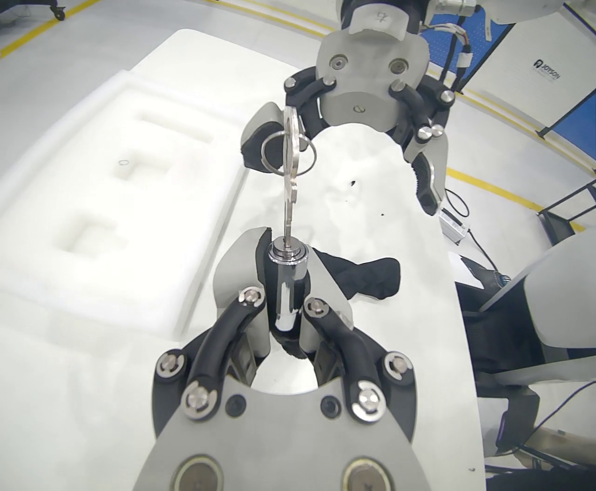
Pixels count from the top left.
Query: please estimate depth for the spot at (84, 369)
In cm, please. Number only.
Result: 17.2
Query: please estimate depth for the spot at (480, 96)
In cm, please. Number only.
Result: 242.0
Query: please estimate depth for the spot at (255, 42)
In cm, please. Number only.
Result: 177.9
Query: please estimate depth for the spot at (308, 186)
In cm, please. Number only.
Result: 34.8
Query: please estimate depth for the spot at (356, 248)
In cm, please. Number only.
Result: 31.8
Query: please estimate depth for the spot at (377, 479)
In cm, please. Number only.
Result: 4.4
